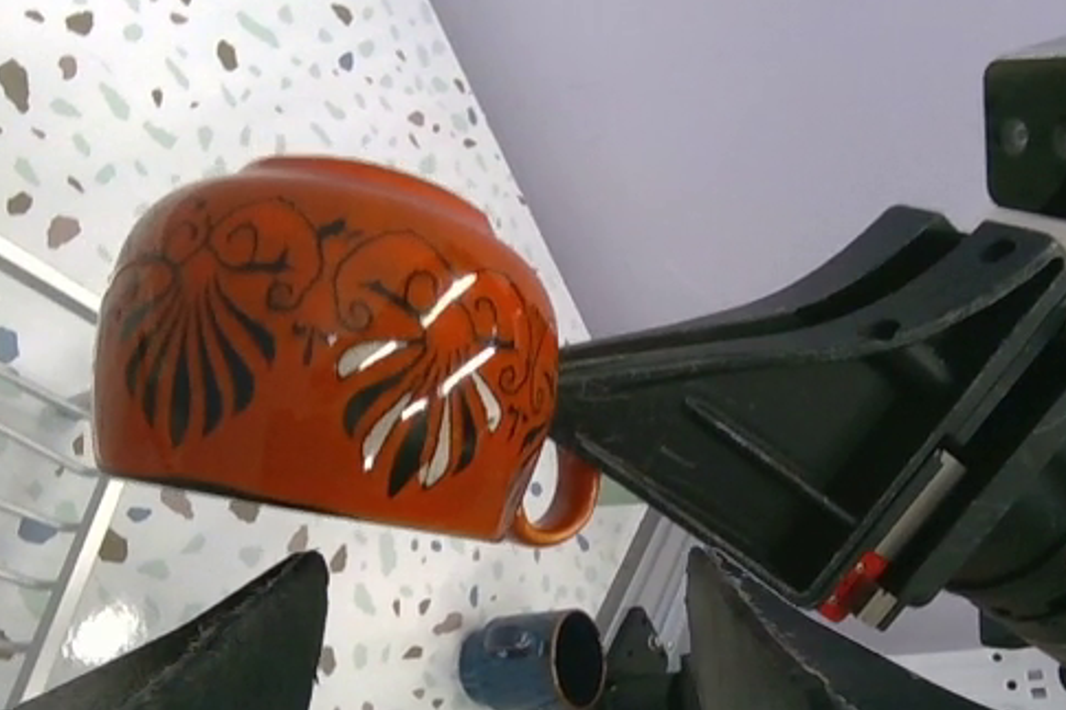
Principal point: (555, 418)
Give the position of the cup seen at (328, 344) in the camera frame (x right, y down, z forward), in inches.
(-1.3, -0.4, 4.9)
